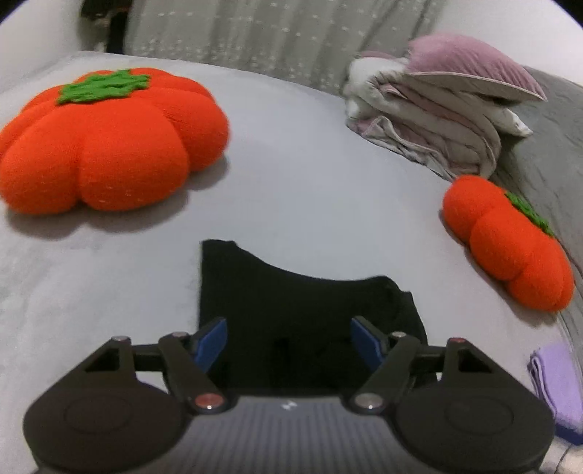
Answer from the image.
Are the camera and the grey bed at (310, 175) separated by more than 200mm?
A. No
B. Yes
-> B
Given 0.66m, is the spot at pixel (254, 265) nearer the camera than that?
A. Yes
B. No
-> A
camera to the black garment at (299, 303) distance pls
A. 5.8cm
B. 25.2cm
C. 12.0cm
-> B
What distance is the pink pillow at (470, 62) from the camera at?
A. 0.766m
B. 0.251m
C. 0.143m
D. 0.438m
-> D
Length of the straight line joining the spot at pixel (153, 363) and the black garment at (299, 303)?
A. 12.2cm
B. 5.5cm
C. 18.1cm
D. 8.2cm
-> C
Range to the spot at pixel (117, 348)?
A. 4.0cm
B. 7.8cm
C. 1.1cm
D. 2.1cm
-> B
